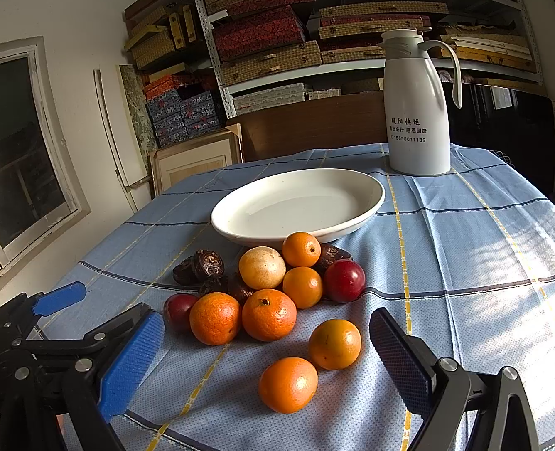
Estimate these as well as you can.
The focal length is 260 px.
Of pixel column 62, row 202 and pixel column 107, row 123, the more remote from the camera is pixel column 107, row 123.
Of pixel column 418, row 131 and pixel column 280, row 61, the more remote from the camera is pixel column 280, row 61.
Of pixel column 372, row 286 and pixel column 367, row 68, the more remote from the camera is pixel column 367, row 68.
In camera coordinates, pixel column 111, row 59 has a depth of 1148 mm.
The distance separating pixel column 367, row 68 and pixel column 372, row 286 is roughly 1282 mm.
